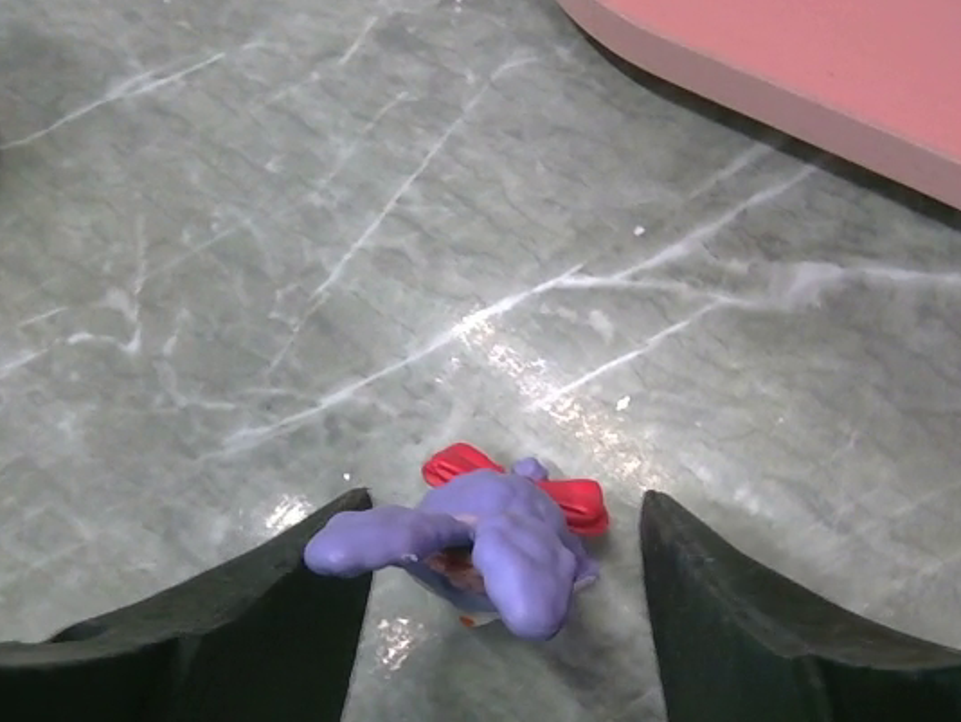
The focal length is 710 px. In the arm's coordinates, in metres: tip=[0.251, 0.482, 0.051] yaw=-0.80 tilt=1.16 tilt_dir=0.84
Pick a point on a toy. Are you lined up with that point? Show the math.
Toy: pixel (490, 541)
Spot straight below the gripper: (504, 509)
Offset right in the picture ~ 0.007 m
Offset up in the picture ~ -0.011 m
Picture right, in the arm's axes = (cos(yaw), sin(yaw)) = (cos(-0.80), sin(-0.80)) = (0.697, -0.717)
Picture up, in the arm's axes = (-sin(yaw), cos(yaw)) = (0.717, 0.697)
Move = offset right * picture right + offset up * picture up = 0.007 * (0.697, -0.717) + (-0.011) * (0.717, 0.697) = (-0.003, -0.013) m
Goal = tip + move = (0.251, 0.482) + (-0.003, -0.013) = (0.248, 0.469) m
Distance to move = sqrt((-0.003)**2 + (-0.013)**2) = 0.013 m
Lined up (within 0.02 m)? 0.013 < 0.02, so yes
